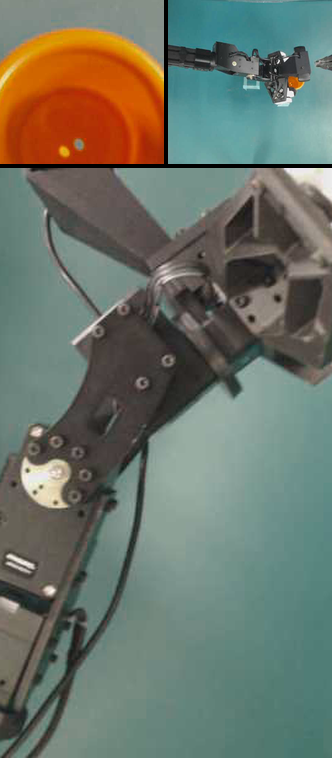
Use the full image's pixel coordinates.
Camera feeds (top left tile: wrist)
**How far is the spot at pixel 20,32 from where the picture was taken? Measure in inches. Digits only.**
10.2

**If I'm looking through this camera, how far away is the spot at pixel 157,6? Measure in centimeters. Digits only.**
27.0

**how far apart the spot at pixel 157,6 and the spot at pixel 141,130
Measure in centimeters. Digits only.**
14.4

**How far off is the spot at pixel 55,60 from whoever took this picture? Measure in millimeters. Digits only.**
131

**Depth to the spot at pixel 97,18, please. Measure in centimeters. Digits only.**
26.6

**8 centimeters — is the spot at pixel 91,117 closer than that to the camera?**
No.

